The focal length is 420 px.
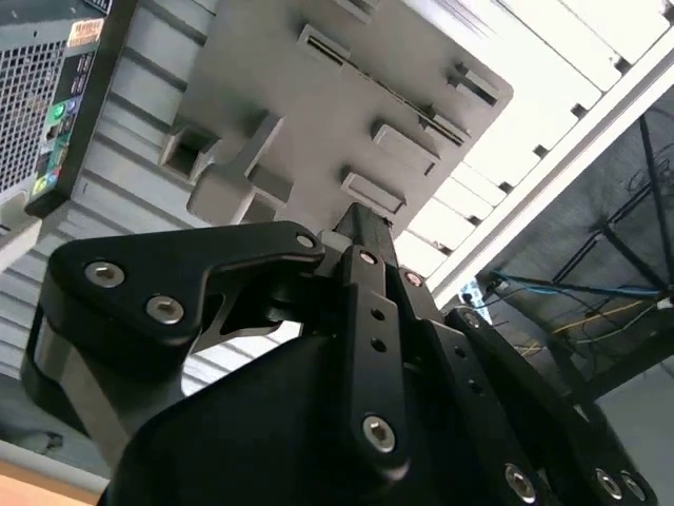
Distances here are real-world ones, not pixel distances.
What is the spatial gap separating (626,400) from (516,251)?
0.552 m

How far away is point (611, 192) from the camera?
1.240m

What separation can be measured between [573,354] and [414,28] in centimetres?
158.7

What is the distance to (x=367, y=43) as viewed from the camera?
11.92 inches

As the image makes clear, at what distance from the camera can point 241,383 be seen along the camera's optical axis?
0.072 m

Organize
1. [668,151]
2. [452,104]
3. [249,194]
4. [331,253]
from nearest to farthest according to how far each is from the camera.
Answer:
[331,253] < [249,194] < [452,104] < [668,151]

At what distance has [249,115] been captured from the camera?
335mm

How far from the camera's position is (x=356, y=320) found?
89mm

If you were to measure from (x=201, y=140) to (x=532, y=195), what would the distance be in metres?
0.288

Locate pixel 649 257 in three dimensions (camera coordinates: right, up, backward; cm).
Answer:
(100.4, -2.6, -132.0)

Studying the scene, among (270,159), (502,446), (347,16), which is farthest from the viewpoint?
(270,159)

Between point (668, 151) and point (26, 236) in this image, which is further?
point (668, 151)

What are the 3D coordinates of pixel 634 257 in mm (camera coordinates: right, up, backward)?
(913, -24, -1261)

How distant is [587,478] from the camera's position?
0.080 meters

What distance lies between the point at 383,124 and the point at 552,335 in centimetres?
141.6

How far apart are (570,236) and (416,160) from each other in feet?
3.937

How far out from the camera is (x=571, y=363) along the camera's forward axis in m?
1.381

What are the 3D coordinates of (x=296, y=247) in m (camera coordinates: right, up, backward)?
(-0.010, 0.001, -0.111)

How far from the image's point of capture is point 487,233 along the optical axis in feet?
1.275

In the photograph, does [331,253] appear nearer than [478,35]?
Yes

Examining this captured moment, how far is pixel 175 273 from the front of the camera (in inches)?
3.25

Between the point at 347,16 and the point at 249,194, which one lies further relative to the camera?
the point at 347,16

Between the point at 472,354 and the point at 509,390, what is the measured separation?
1.7 centimetres
